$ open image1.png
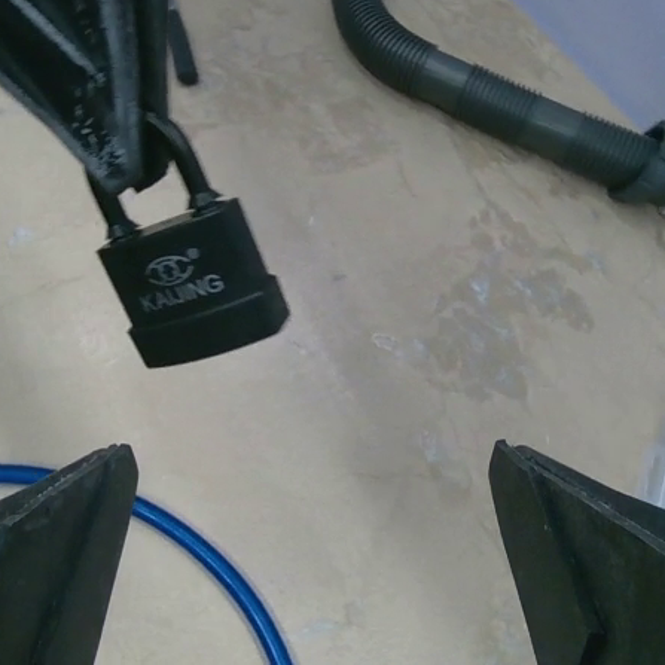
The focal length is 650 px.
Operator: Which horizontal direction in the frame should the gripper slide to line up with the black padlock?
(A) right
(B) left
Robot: (B)
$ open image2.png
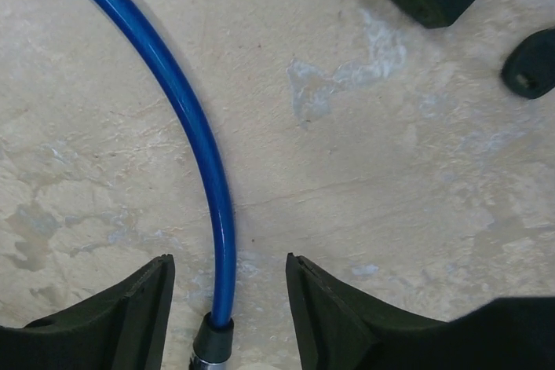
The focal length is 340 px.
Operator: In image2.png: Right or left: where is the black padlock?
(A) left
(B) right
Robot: (B)
